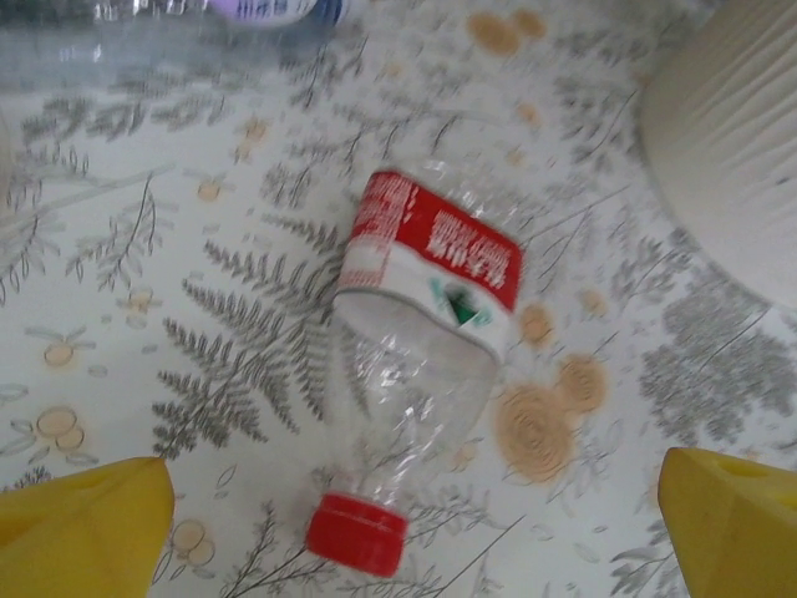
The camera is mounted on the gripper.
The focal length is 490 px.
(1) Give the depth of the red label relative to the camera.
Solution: 8.0 in
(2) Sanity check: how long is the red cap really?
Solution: 1.2 in
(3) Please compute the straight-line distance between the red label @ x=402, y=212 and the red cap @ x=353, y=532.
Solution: 4.8 in
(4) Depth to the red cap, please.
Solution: 5.9 in
